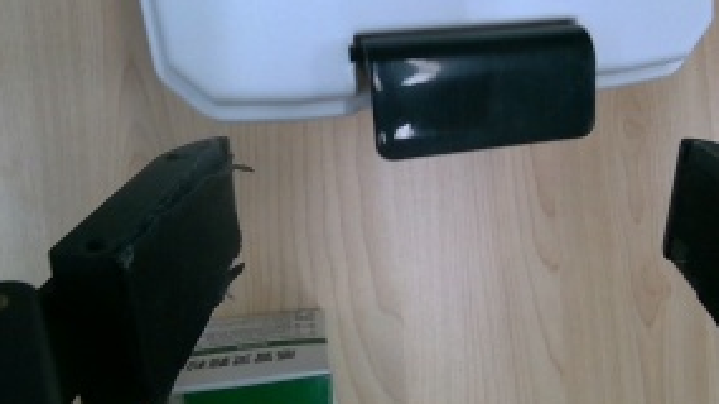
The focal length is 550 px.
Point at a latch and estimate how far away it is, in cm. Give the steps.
Location: (480, 87)
Edges: (373, 97), (594, 76)
Size in pixels = sqrt((594 - 373)^2 + (97 - 76)^2) = 222 px
Physical size: about 6.4 cm
Depth = focal length * physical size / size in pixels = 550 * 6.4 / 222 = 15.9 cm
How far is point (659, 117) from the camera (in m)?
0.34
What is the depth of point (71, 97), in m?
0.27
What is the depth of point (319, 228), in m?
0.30
